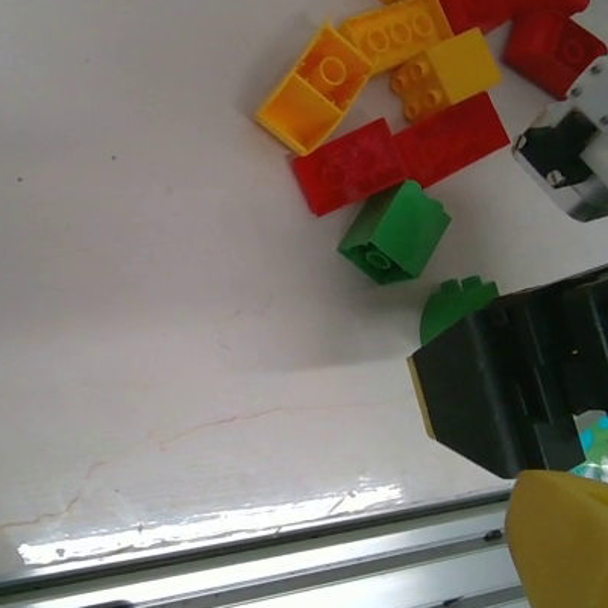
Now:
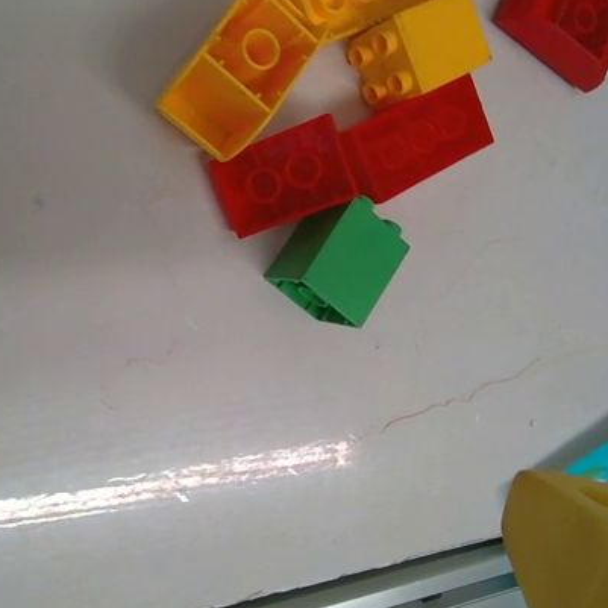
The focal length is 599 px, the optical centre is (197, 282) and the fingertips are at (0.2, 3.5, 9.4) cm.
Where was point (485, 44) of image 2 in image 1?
[496, 69]
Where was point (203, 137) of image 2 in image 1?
[291, 136]
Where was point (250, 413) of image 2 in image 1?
[333, 357]
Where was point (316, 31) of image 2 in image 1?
[370, 58]
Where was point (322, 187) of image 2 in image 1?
[380, 174]
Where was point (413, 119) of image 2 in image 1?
[446, 124]
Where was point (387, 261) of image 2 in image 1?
[434, 227]
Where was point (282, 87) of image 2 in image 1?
[349, 96]
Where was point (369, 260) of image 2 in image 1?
[420, 225]
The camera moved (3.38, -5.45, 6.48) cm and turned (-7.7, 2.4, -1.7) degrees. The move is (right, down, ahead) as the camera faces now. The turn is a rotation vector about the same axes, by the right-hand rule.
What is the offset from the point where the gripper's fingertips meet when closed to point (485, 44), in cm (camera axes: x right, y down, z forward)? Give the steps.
In image 1: (496, 69)
Lens distortion: small
Without the rotation = (496, 69) rotated by (7.7, -2.4, 1.7) degrees = (489, -12)
Disparity in y = -12 - 44 = -56 px
Pixels from centre = -12 - 282 = -294 px
Depth = (focal length * move down - pixels from centre * move ahead) / disparity = (599 * (-5.45) - (-294) * 6.48) / (-56) = (-3264.55 - (-1905.12)) / (-56) = -1359.43 / (-56) = 24.3 cm
Right of the camera: about 11.8 cm
Down from the camera: about -9.8 cm
Offset = (right, down, depth) - fingertips = (11.8, -9.8, 24.3) - (0.2, 3.5, 9.4) = (11.6, -13.3, 14.9) cm
If I closed now, would that point be between the fingertips? no
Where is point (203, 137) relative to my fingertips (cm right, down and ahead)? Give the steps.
In image 1: (291, 136)
Lens distortion: small
Without the rotation = (291, 136) rotated by (7.7, -2.4, 1.7) degrees = (275, 51)
Disparity in y = 51 - 137 = -86 px
Pixels from centre = 51 - 282 = -231 px
Depth = (focal length * move down - pixels from centre * move ahead) / disparity = (599 * (-5.45) - (-231) * 6.48) / (-86) = (-3264.55 - (-1496.88)) / (-86) = -1767.67 / (-86) = 20.6 cm
Right of the camera = (x - centre x) * depth / focal length = (203 - 197) * 20.6 / 599 = 0.2 cm
Down from the camera = (y - centre y) * depth / focal length = (137 - 282) * 20.6 / 599 = -5.0 cm
Offset = (right, down, depth) - fingertips = (0.2, -5.0, 20.6) - (0.2, 3.5, 9.4) = (0.0, -8.5, 11.2) cm
If I closed now, would that point be between the fingertips? no
